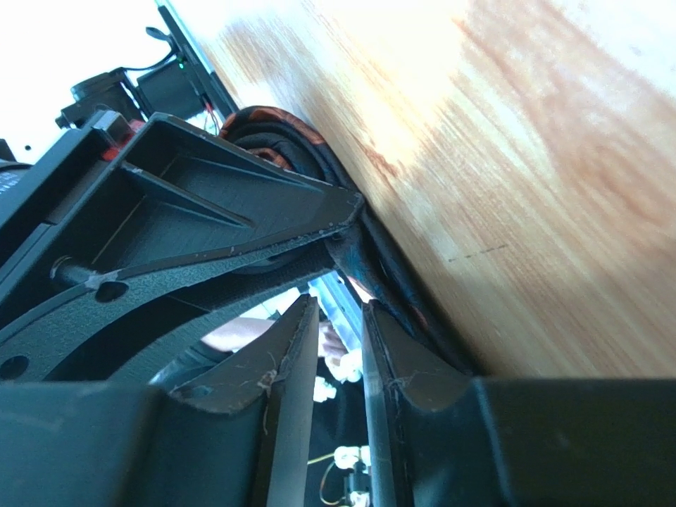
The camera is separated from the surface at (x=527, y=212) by 7 cm.
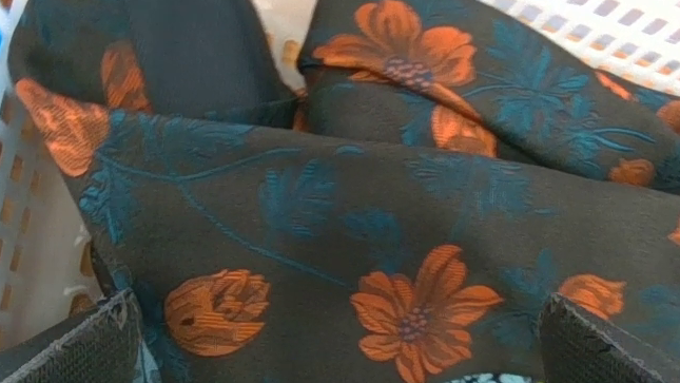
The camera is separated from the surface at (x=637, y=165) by 22 cm.
